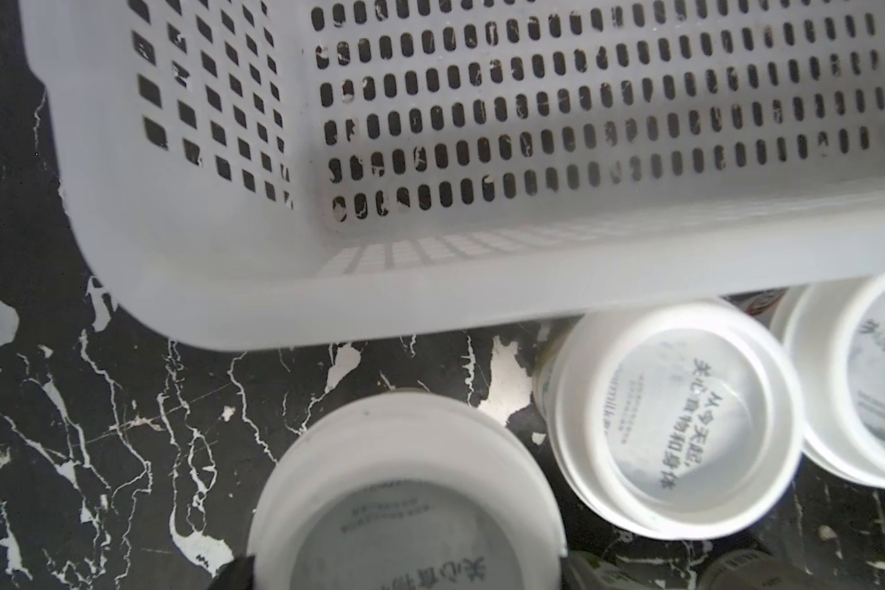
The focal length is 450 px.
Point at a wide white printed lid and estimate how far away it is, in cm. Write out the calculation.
Location: (674, 398)
Edges: (550, 436), (800, 409)
Span in pixels = √((800 - 550)² + (436 - 409)²) = 251 px
Physical span ≈ 7.1 cm
Distance = focal length · physical span / span in pixels = 450 · 7.1 / 251 = 12.7 cm
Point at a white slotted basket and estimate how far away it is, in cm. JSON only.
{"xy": [381, 130], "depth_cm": 19.6}
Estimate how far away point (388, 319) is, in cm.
10.0
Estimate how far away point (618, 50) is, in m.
0.201
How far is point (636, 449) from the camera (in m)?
0.137
